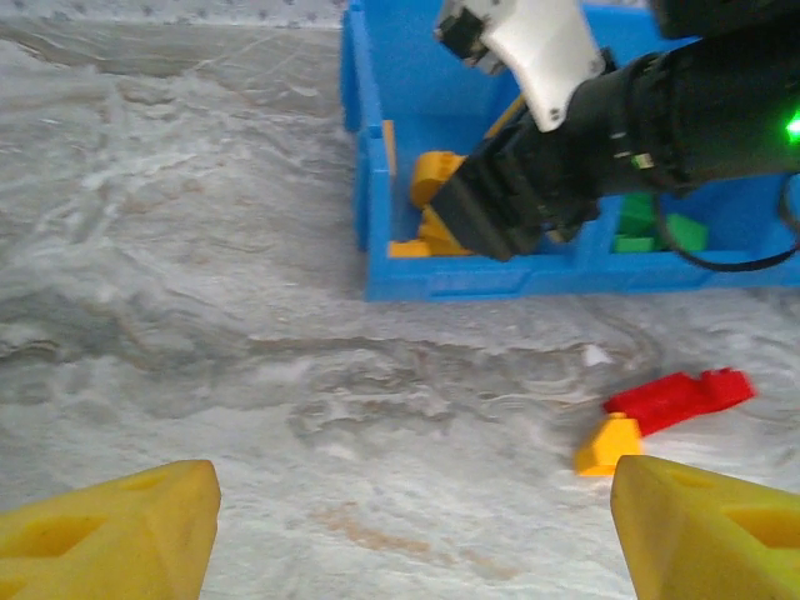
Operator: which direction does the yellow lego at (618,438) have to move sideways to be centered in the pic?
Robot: left
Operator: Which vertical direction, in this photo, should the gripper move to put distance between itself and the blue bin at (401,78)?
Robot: down
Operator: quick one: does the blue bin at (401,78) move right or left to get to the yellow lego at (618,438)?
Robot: right
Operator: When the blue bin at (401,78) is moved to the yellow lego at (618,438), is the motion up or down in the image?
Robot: down
